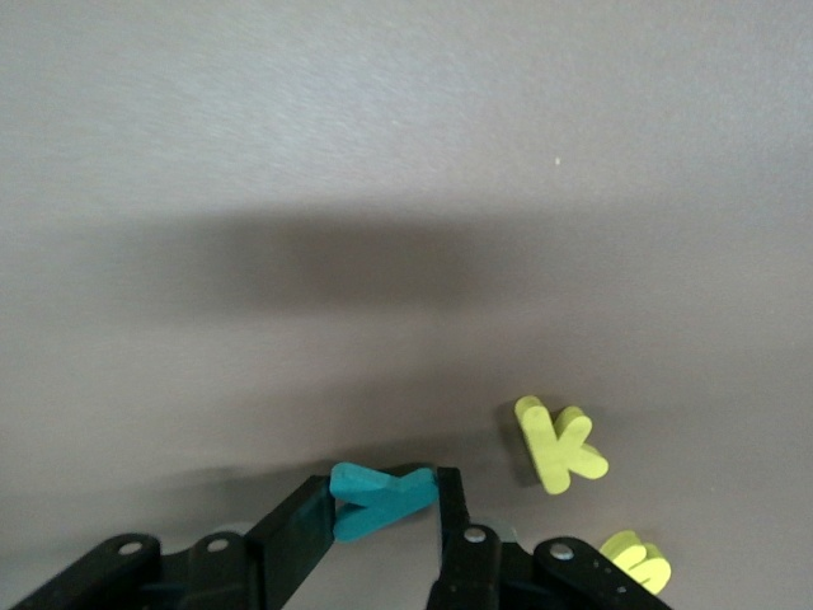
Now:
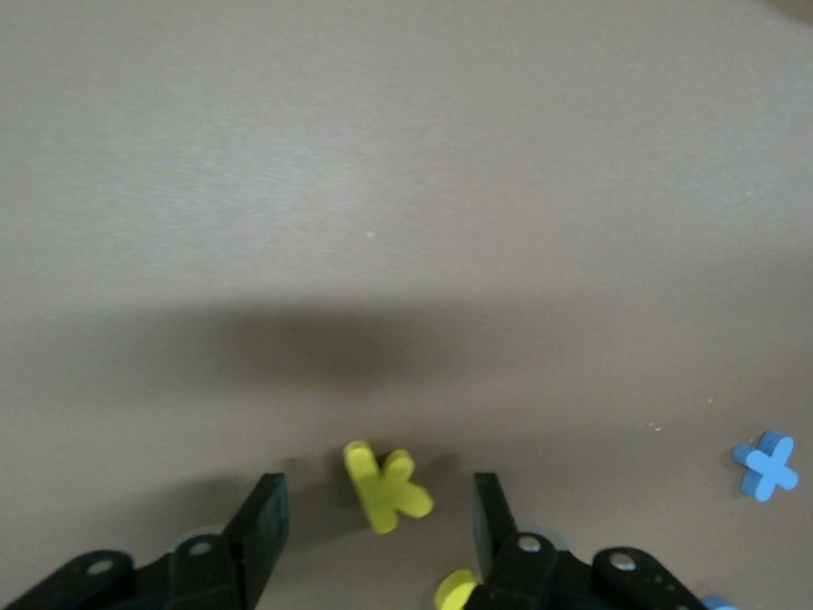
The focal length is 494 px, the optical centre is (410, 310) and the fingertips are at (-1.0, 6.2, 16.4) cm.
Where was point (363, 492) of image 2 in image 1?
[536, 451]
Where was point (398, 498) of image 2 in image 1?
[572, 459]
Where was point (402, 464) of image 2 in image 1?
[579, 424]
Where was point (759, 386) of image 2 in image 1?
out of view
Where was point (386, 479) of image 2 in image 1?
[561, 440]
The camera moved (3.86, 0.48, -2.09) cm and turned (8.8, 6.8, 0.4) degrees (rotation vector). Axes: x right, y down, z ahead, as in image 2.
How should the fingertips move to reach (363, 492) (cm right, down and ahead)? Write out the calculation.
In image 1: (536, 451)
Lens distortion: small
With the camera's turn undone = (536, 451) rotated by (-8.8, -6.8, -0.4) degrees = (482, 532)
Parallax in x = 482 - 363 = 119 px
Pixels from centre = 482 - 410 = 72 px
Depth = (focal length * move right - pixels from centre * move ahead) / parallax = (494 * 3.86 - 72 * (-2.09)) / 119 = (1906.84 - (-150.48)) / 119 = 2057.32 / 119 = 17.3 cm
Right of the camera = (x - centre x) * depth / focal length = (363 - 410) * 17.3 / 494 = -1.6 cm
Down from the camera = (y - centre y) * depth / focal length = (492 - 310) * 17.3 / 494 = 6.4 cm
From the fingertips = (right, down, depth) - fingertips = (-1.6, 6.4, 17.3) - (-1.0, 6.2, 16.4) = (-0.6, 0.2, 0.9) cm
If I closed now, would that point be between the fingertips? maybe
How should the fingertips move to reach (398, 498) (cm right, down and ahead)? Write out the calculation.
In image 1: (572, 459)
Lens distortion: small
With the camera's turn undone = (572, 459) rotated by (-8.8, -6.8, -0.4) degrees = (518, 539)
Parallax in x = 518 - 398 = 120 px
Pixels from centre = 518 - 410 = 108 px
Depth = (focal length * move right - pixels from centre * move ahead) / parallax = (494 * 3.86 - 108 * (-2.09)) / 120 = (1906.84 - (-225.72)) / 120 = 2132.56 / 120 = 17.8 cm
Right of the camera = (x - centre x) * depth / focal length = (398 - 410) * 17.8 / 494 = -0.4 cm
Down from the camera = (y - centre y) * depth / focal length = (498 - 310) * 17.8 / 494 = 6.8 cm
From the fingertips = (right, down, depth) - fingertips = (-0.4, 6.8, 17.8) - (-1.0, 6.2, 16.4) = (0.6, 0.6, 1.4) cm
If I closed now, would that point be between the fingertips? maybe
